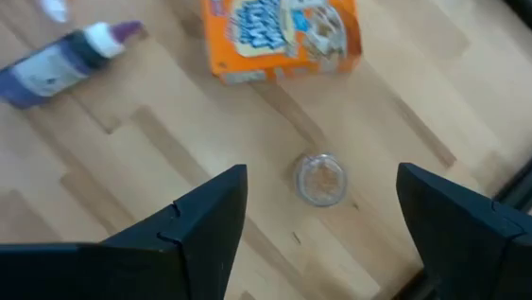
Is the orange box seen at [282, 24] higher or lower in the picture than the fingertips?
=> Higher
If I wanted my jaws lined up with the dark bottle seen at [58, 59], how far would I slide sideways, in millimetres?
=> Left 202 millimetres
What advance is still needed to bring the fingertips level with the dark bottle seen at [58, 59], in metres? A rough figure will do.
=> 0.15 metres
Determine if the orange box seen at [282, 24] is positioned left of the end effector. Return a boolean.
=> True
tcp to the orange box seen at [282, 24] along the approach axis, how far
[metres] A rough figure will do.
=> 0.16 metres
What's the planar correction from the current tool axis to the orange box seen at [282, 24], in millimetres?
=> Left 25 millimetres / up 46 millimetres
